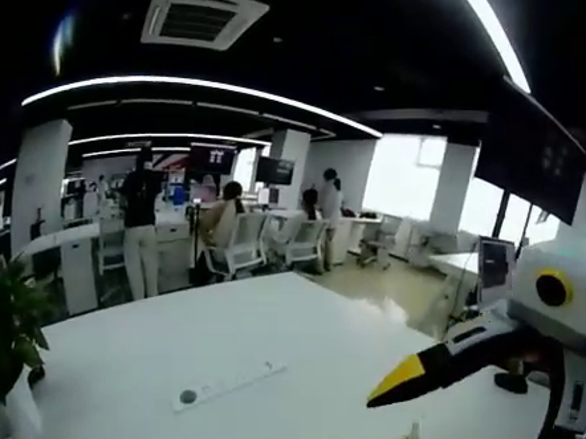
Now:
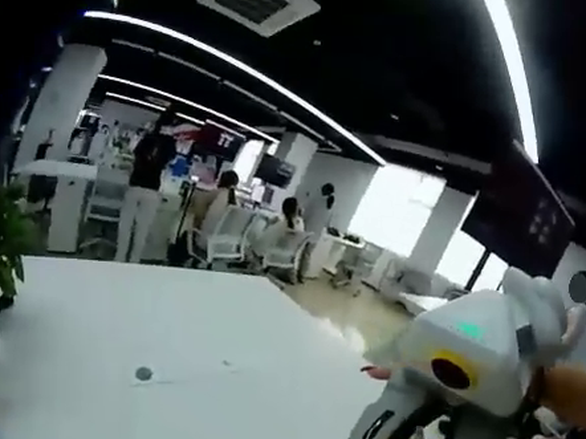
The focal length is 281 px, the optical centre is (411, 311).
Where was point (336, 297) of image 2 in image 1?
[367, 276]
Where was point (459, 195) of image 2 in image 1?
[463, 149]
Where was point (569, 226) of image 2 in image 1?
[581, 155]
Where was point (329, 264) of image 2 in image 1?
[352, 245]
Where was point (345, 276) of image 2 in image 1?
[370, 253]
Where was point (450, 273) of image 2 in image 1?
[472, 227]
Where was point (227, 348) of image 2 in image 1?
[267, 350]
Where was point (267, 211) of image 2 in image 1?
[277, 210]
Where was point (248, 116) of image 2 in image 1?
[232, 127]
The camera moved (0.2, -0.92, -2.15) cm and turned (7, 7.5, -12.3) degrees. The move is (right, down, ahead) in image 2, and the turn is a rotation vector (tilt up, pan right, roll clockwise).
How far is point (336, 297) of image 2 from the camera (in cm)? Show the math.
Same point in image 1: (367, 276)
Lens distortion: small
Without the rotation = (367, 276) rotated by (-7, -7.5, 12.3) degrees = (334, 297)
Disparity in x = 334 - 336 = -2 px, too small to triangulate
Depth ≈ 415.0 cm
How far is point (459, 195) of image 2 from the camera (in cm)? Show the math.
Same point in image 1: (463, 149)
Lens distortion: too large to triangulate
Depth ≈ 497.4 cm
